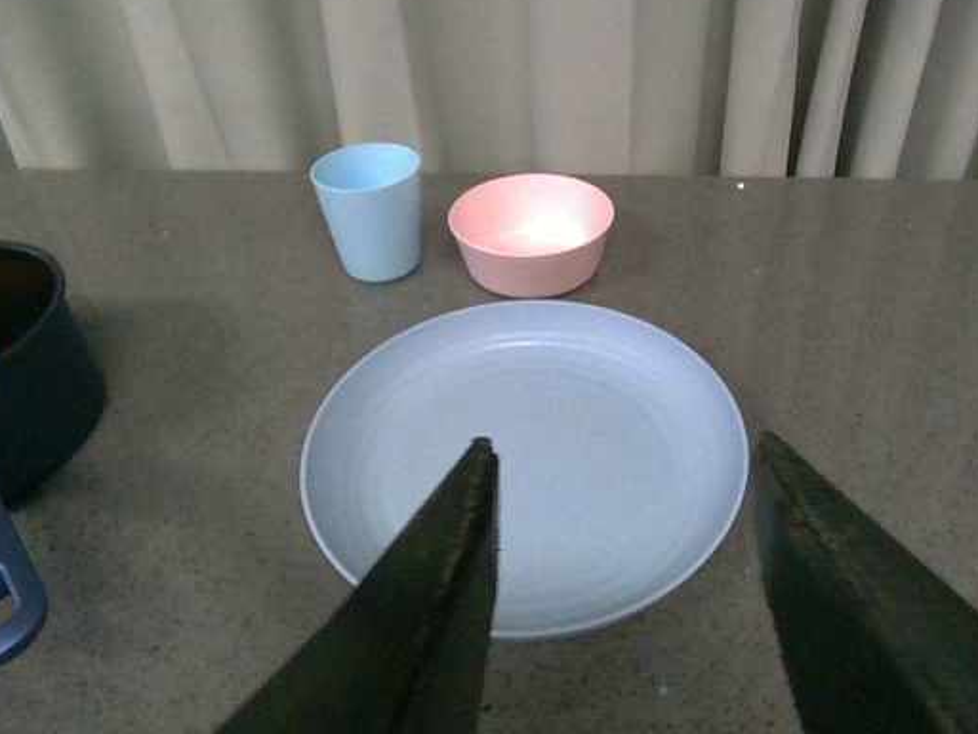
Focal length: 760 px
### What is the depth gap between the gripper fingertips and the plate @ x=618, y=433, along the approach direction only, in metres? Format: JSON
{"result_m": 0.246}

